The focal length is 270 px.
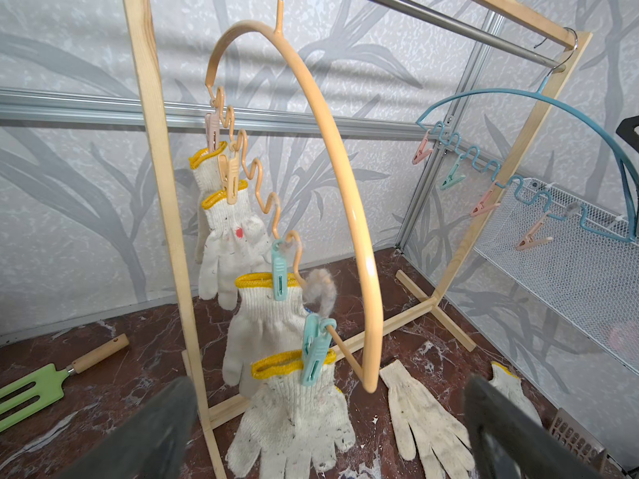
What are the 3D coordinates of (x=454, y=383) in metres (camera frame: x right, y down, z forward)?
(0.304, 0.301, 0.594)

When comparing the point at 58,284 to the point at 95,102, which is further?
the point at 58,284

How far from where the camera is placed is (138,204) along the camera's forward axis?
51.2 centimetres

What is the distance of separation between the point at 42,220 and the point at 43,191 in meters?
0.050

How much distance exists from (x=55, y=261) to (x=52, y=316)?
0.432ft

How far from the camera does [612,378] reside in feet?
1.830

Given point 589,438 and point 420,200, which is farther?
point 420,200

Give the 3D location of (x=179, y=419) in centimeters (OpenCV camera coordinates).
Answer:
(-4.5, 5.4, 8.8)

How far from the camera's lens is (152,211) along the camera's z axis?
531 mm

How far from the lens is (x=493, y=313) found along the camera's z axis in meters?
0.761

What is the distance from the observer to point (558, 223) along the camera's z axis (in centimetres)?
59.1

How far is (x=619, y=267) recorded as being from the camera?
51.6 centimetres

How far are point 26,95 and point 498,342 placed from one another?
3.526 ft

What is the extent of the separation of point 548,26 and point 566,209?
0.382 m

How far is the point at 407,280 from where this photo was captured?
0.799 meters

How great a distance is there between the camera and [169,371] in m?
0.505

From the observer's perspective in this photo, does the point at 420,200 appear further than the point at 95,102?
Yes
